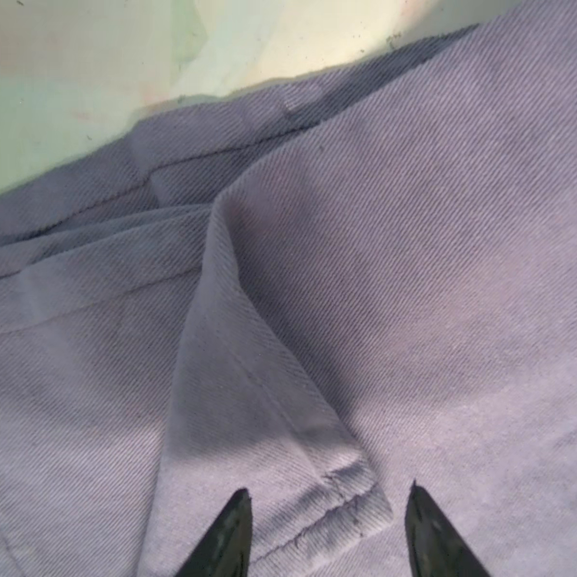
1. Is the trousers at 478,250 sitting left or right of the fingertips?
right
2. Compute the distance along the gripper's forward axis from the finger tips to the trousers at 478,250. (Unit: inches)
1.6 inches
